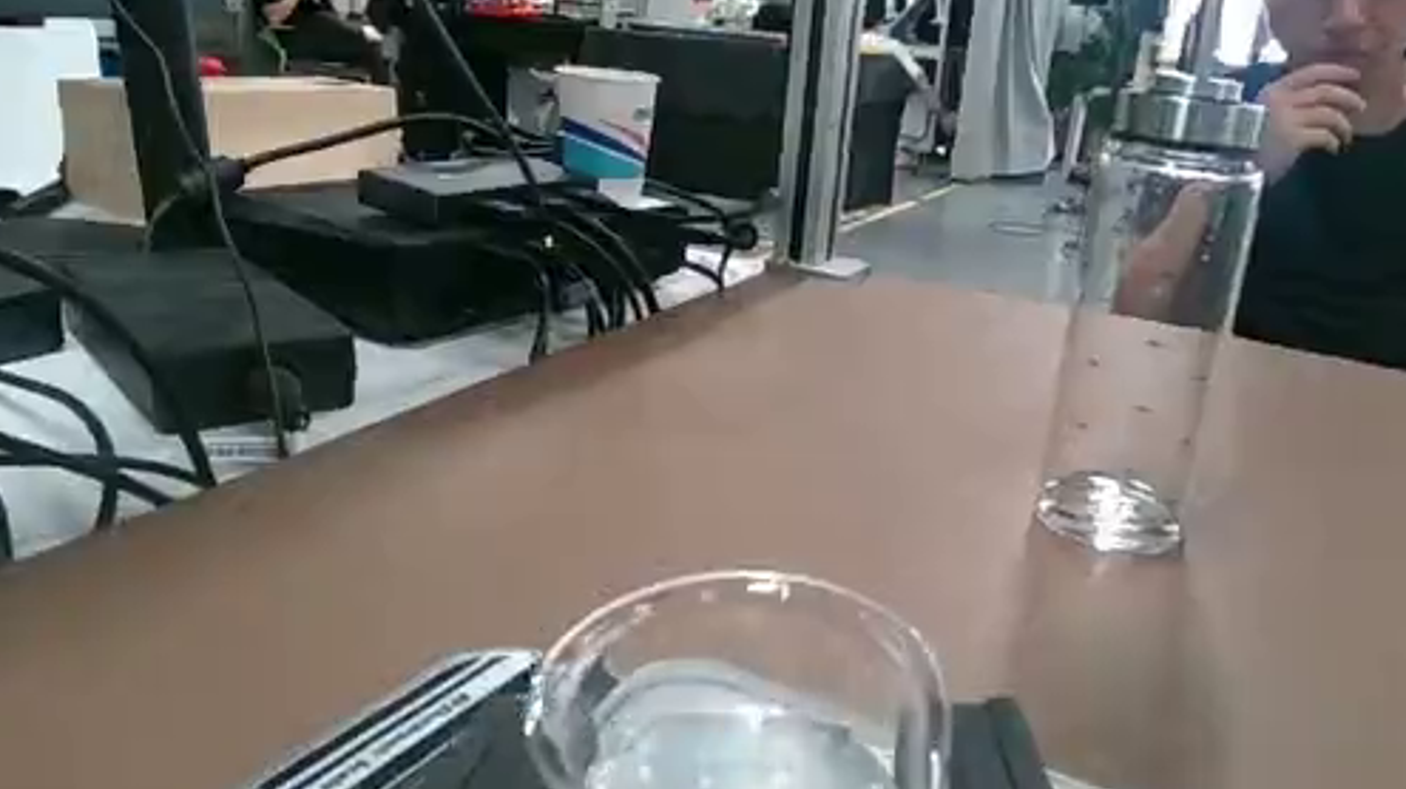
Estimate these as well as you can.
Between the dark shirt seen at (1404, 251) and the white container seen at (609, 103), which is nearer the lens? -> That would be the white container.
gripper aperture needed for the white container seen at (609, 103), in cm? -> Something like 5.7 cm.
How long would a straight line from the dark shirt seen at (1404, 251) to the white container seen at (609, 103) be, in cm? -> approx 87.7 cm
